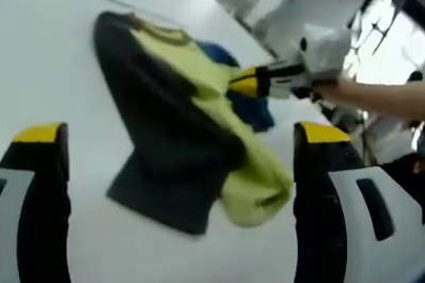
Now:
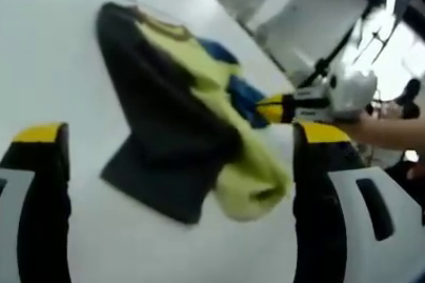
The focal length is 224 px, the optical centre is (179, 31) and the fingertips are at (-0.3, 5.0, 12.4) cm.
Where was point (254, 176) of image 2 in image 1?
[257, 181]
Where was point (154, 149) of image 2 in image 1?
[157, 164]
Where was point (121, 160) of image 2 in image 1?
[126, 178]
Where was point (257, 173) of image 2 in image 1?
[260, 178]
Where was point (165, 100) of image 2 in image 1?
[166, 112]
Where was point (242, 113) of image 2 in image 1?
[244, 118]
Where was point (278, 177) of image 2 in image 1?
[281, 182]
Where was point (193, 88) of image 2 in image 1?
[193, 98]
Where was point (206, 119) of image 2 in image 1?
[209, 129]
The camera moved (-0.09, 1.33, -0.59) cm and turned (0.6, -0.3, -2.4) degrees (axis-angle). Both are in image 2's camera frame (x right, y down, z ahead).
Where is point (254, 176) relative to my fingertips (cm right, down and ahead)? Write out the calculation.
Match in image 1: (257, 181)
Lens distortion: too large to triangulate
Estimated depth ≈ 18.9 cm
Right of the camera ≈ 7.8 cm
Down from the camera ≈ 15.2 cm
From the fingertips = (right, down, depth) - fingertips = (7.8, 15.2, 18.9) - (-0.3, 5.0, 12.4) = (8.1, 10.2, 6.5) cm
Between the fingers? no
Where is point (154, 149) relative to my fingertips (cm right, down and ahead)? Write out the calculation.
Match in image 1: (157, 164)
Lens distortion: too large to triangulate
Estimated depth ≈ 17.5 cm
Right of the camera ≈ -2.2 cm
Down from the camera ≈ 10.4 cm
From the fingertips = (right, down, depth) - fingertips = (-2.2, 10.4, 17.5) - (-0.3, 5.0, 12.4) = (-1.9, 5.4, 5.1) cm
Between the fingers? no
